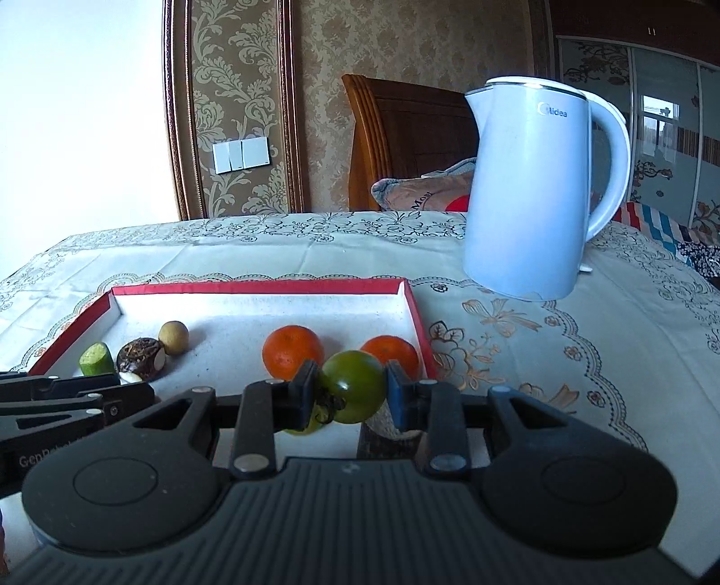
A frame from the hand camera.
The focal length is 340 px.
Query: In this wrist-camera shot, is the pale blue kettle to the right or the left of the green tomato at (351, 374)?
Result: right
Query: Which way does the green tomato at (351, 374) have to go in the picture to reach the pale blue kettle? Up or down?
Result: up
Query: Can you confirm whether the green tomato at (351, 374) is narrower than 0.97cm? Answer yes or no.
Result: No
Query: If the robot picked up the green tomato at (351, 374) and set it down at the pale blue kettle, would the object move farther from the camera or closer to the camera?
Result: farther
